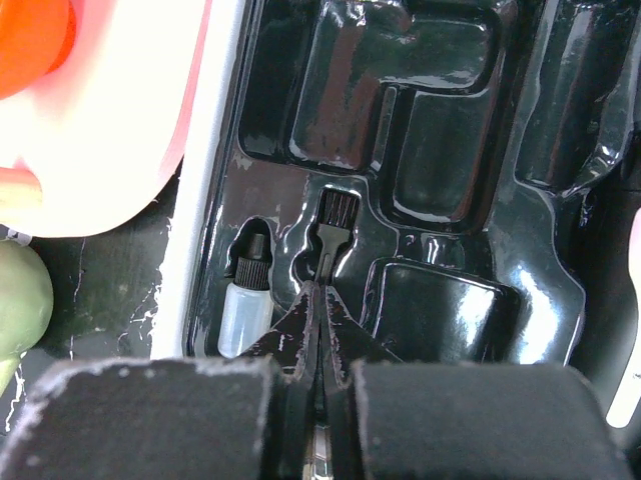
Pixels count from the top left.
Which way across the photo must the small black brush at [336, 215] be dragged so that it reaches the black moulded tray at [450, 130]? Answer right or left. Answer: Right
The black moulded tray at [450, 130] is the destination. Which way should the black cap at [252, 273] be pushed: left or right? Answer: Right
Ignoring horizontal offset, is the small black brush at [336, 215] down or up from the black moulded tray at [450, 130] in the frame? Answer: Down
